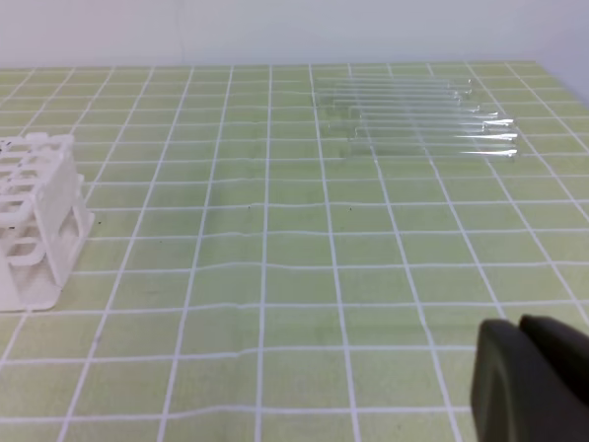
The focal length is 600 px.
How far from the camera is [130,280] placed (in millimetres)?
378

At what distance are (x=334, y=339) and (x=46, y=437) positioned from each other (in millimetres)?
152

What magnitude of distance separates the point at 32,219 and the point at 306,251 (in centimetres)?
17.1

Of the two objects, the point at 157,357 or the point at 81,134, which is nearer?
the point at 157,357

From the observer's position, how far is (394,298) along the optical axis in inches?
14.30

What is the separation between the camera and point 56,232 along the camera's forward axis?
363 millimetres

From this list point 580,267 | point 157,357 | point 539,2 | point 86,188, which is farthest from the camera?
point 539,2

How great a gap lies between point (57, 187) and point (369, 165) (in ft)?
0.84

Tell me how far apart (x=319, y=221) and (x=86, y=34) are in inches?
17.25

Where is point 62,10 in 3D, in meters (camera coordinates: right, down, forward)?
(-0.265, -0.241, 0.697)

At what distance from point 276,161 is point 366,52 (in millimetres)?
277

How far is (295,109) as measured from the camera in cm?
61.7

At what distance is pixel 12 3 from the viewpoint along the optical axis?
2.278 feet

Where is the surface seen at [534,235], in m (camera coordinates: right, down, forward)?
(0.167, 0.010, 0.421)

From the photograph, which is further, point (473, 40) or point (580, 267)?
point (473, 40)

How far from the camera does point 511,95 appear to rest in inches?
25.31

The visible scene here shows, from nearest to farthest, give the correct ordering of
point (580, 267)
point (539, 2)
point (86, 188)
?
point (580, 267) → point (86, 188) → point (539, 2)

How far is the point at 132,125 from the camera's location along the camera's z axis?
58.2 centimetres

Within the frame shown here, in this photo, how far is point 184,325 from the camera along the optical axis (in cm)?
34.3

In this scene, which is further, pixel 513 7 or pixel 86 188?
pixel 513 7

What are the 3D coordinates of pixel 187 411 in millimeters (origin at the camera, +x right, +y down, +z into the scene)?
(-52, 93, 290)

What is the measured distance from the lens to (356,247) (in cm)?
40.9

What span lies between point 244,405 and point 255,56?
0.52m
